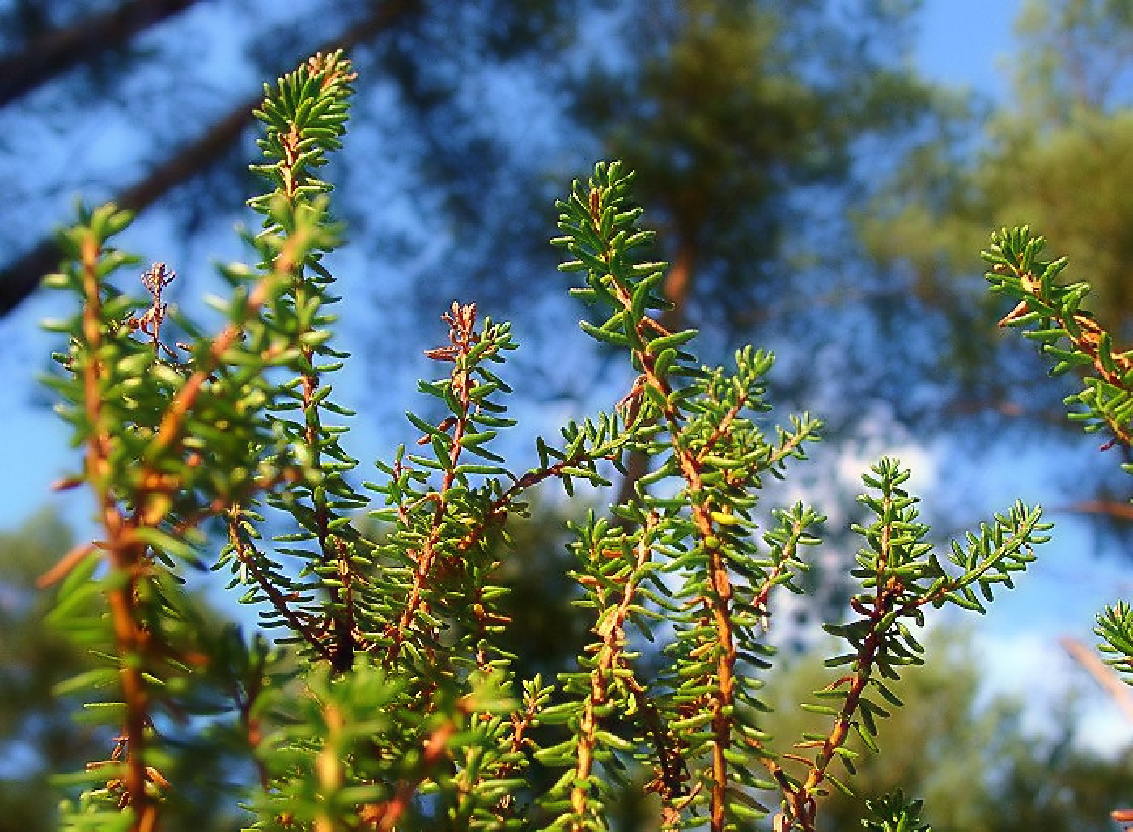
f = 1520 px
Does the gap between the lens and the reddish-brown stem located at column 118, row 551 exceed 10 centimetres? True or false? True
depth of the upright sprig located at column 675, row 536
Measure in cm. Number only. 19.9
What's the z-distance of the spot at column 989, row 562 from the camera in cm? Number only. 22.2
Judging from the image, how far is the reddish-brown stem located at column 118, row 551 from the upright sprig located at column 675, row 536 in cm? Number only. 7.7
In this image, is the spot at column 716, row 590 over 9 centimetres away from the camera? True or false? True
